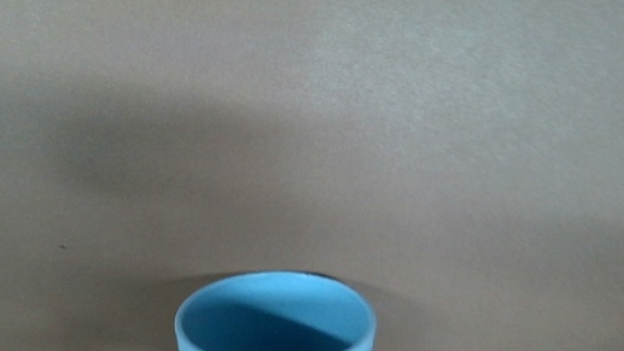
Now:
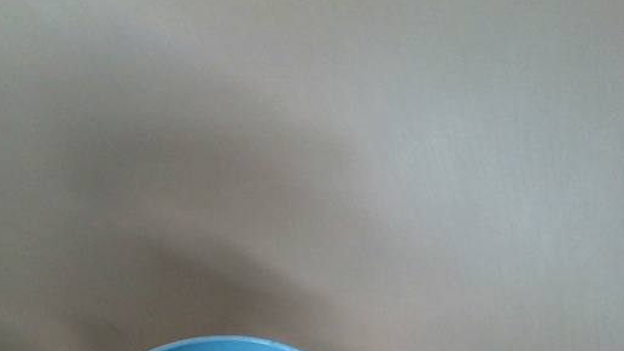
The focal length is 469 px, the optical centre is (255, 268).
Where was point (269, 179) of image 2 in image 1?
[157, 2]
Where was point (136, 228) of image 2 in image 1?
[36, 116]
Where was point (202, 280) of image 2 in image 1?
[125, 153]
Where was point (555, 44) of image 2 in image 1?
out of view
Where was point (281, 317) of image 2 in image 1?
[226, 168]
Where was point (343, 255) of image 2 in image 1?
[269, 67]
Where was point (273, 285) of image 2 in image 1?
[203, 132]
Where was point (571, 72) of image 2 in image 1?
out of view
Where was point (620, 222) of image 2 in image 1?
out of view
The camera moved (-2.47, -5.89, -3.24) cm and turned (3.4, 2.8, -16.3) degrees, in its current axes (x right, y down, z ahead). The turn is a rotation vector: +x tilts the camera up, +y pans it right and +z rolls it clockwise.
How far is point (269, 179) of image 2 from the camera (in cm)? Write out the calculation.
Same point in image 1: (157, 2)
Lens distortion: small
Without the rotation = (157, 2) rotated by (-3.4, -2.8, 16.3) degrees = (210, 16)
Shift in y = 16 - 179 = -163 px
Pixels from centre = 16 - 268 = -252 px
Depth = (focal length * move down - pixels from centre * move ahead) / shift = (469 * (-5.89) - (-252) * (-3.24)) / (-163) = (-2762.41 - 816.48) / (-163) = -3578.89 / (-163) = 22.0 cm
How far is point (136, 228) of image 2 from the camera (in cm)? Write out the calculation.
Same point in image 1: (36, 116)
Lens distortion: small
Without the rotation = (36, 116) rotated by (-3.4, -2.8, 16.3) degrees = (61, 85)
Shift in y = 85 - 228 = -143 px
Pixels from centre = 85 - 268 = -183 px
Depth = (focal length * move down - pixels from centre * move ahead) / shift = (469 * (-5.89) - (-183) * (-3.24)) / (-143) = (-2762.41 - 592.92) / (-143) = -3355.33 / (-143) = 23.5 cm
